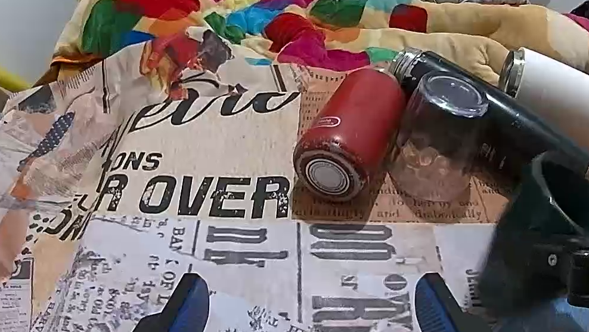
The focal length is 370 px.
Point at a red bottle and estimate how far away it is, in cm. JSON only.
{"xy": [340, 153], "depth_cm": 23.5}
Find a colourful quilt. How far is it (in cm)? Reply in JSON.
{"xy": [223, 18], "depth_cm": 72.2}
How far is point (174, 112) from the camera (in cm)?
35.4
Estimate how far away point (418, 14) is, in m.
0.715
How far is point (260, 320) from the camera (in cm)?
21.1
